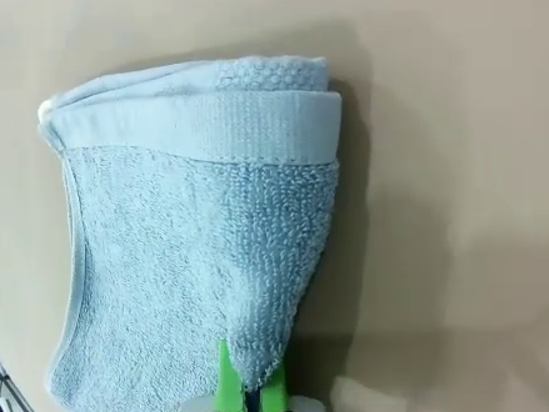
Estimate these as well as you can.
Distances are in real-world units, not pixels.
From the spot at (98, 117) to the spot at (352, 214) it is 11.8 cm.
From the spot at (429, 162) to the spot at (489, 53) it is 3.2 cm.
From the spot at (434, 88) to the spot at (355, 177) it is 3.5 cm.
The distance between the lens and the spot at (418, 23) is 10.6 cm.
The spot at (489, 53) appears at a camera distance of 9.5 cm.
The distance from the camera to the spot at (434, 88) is 10.7 cm.
